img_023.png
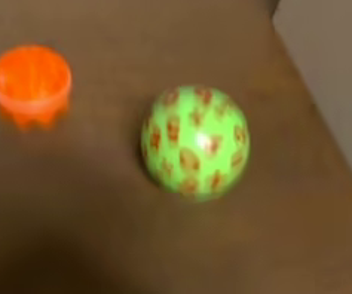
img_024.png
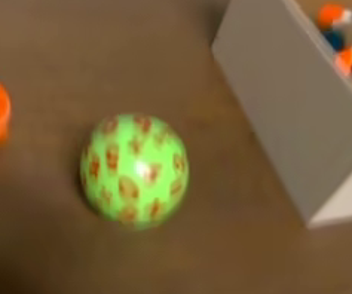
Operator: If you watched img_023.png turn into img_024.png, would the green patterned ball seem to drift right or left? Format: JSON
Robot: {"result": "left"}
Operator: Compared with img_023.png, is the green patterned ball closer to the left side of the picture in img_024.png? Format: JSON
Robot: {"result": "yes"}
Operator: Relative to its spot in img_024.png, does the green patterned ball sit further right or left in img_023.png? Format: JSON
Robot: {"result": "right"}
